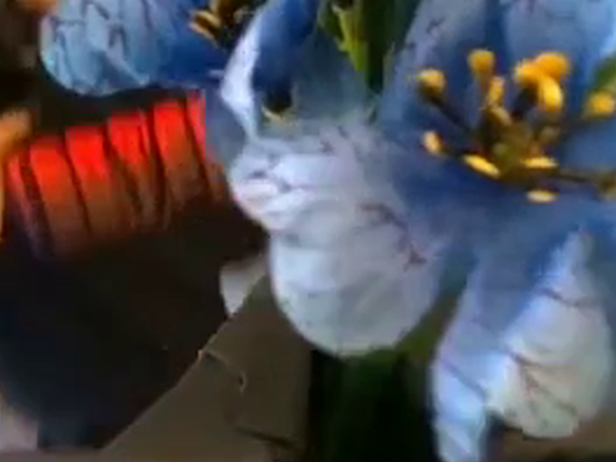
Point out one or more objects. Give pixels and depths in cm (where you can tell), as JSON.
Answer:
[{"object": "blossoms", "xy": [526, 173], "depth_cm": 6.8}, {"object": "striped sleeve", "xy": [78, 173]}]

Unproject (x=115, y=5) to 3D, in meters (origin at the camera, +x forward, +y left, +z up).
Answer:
(0.080, 0.021, 0.025)

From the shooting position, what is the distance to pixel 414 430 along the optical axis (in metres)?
0.074

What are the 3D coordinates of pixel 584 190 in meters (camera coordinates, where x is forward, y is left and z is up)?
(0.067, -0.023, 0.004)

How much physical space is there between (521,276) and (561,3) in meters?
0.024

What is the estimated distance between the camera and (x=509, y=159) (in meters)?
0.068

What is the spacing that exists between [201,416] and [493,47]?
41 millimetres

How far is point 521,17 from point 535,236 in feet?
0.063

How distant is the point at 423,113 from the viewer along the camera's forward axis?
0.069 meters

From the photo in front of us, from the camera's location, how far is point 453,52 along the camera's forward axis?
0.068 metres

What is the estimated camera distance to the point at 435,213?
0.220 feet

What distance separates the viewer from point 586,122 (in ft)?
0.221

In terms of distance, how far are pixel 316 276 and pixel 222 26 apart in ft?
0.106

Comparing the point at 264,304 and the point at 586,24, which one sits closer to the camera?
the point at 586,24

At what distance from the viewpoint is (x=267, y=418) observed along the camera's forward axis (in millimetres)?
64

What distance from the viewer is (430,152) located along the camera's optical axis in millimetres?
68
